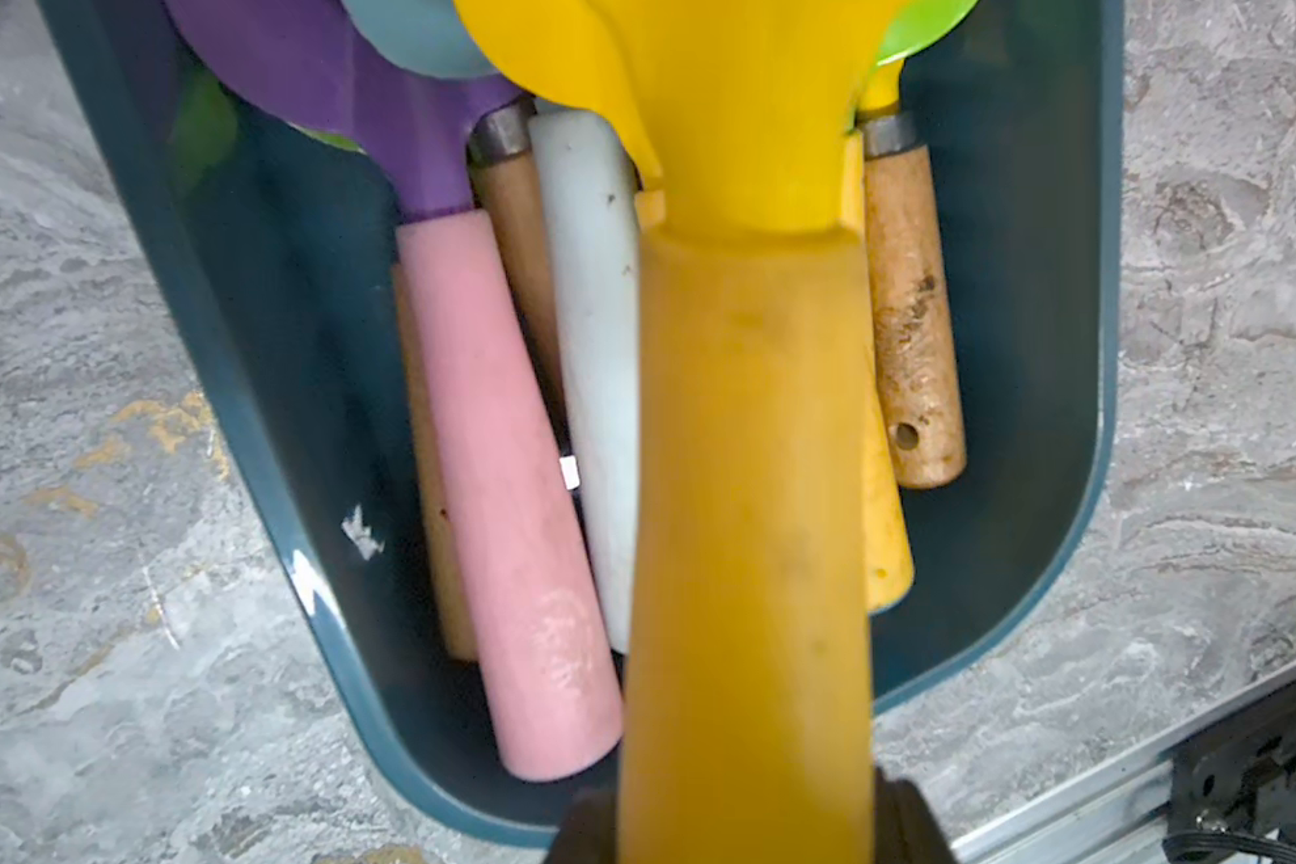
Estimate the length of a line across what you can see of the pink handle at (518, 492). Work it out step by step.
Real size ≈ 2.1 cm
Edge pixels: (447, 509), (564, 482)
Apparent size = √((564 - 447)² + (509 - 482)²) = 120 px
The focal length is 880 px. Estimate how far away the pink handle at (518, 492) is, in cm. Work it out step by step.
Distance = focal length · real size / apparent size = 880 · 2.1 / 120 = 15.4 cm
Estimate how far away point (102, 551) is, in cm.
18.4
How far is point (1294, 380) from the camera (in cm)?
32.5
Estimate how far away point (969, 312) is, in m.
0.217
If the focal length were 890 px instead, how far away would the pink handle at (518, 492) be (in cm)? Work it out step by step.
Distance = focal length · real size / apparent size = 890 · 2.1 / 120 = 15.6 cm
